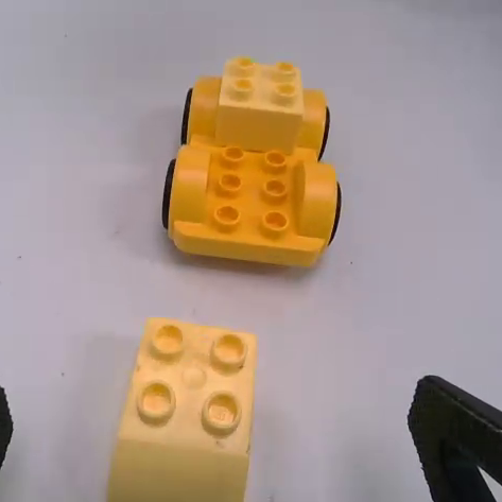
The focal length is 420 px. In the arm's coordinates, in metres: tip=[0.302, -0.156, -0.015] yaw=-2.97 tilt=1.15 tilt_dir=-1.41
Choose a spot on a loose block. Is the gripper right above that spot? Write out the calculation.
Loose block: pixel (184, 452)
Spot straight below the gripper: (210, 408)
Gap right in the picture ≈ -0.007 m
Gap up in the picture ≈ -0.009 m
Picture right, in the arm's axes = (cos(yaw), sin(yaw)) = (cos(-2.97), sin(-2.97)) = (-0.985, -0.171)
Picture up, in the arm's axes = (-sin(yaw), cos(yaw)) = (0.171, -0.985)
Move = gap right × picture right + gap up × picture up = -0.007 × (-0.985, -0.171) + (-0.009) × (0.171, -0.985) = (0.005, 0.010) m
New position = tip + move = (0.302, -0.156) + (0.005, 0.010) = (0.307, -0.146) m
Distance to move = √(0.005² + 0.010²) = 0.011 m
Lined up (within 0.02 m)? 0.011 < 0.02, so yes
